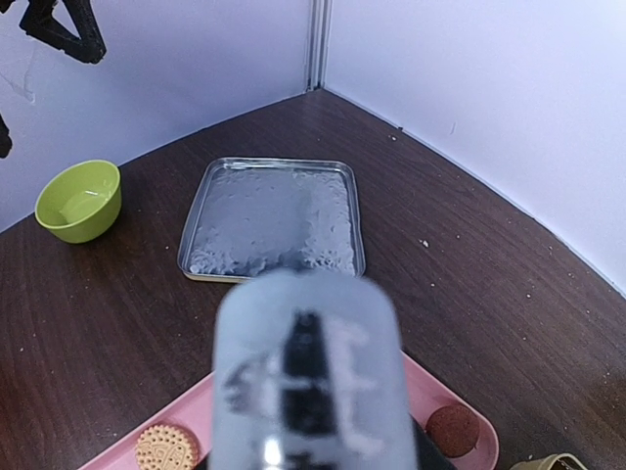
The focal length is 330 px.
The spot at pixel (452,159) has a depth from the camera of 51.3 cm.
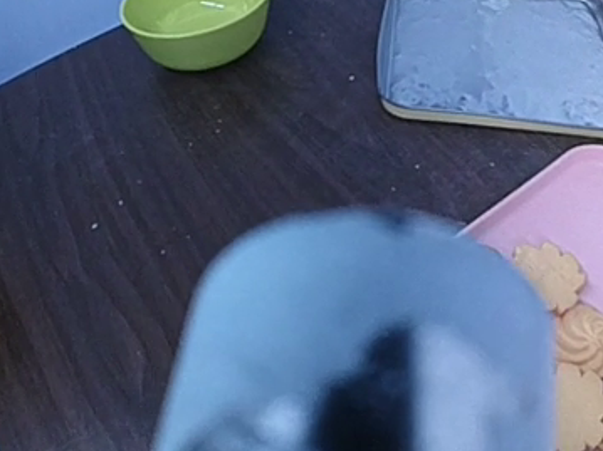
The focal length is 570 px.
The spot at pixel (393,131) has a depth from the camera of 35.5 cm.
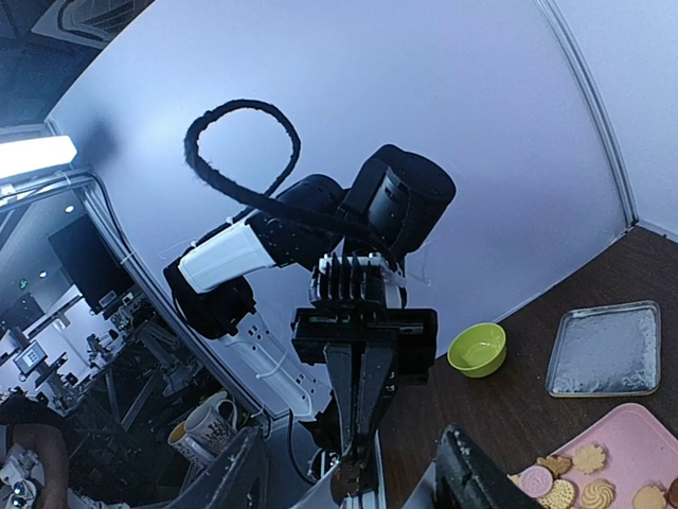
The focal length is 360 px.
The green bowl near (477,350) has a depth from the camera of 63.3 cm.
